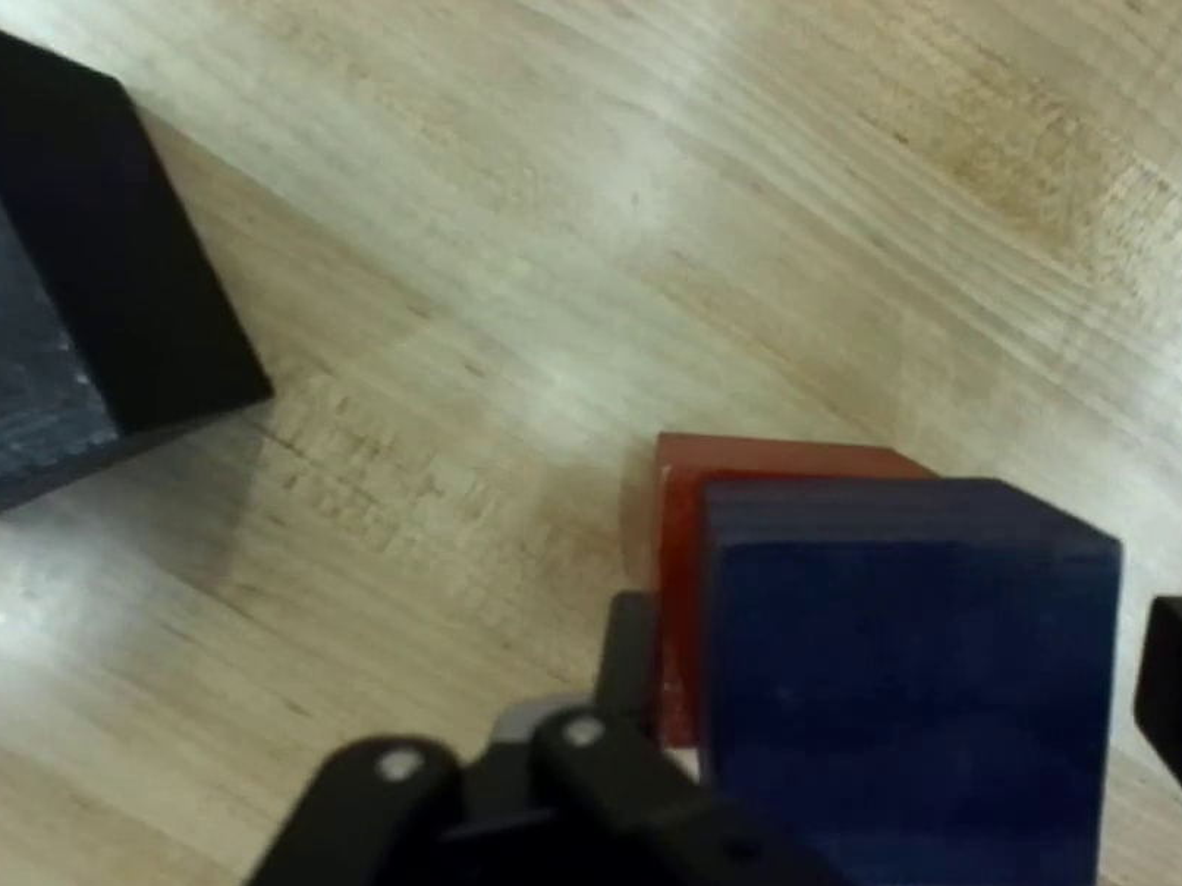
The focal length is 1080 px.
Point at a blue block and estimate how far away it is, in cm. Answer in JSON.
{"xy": [909, 596], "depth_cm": 13.6}
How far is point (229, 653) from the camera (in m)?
0.240
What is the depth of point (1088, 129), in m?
0.225
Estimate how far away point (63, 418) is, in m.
0.161
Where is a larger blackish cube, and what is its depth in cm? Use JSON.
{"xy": [10, 339], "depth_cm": 15.7}
